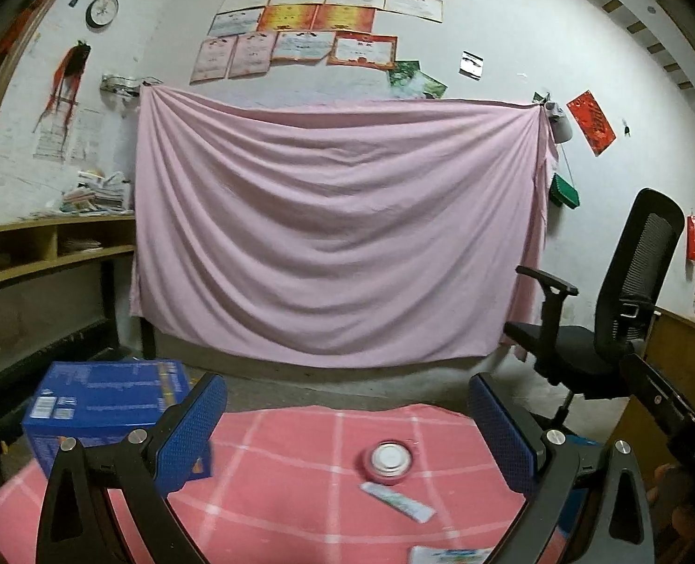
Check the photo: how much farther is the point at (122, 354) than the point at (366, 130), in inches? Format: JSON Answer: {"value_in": 6.3}
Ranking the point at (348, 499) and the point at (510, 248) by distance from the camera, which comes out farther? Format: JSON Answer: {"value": "point at (510, 248)"}
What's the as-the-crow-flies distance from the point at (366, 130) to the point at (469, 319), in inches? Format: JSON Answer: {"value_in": 32.8}
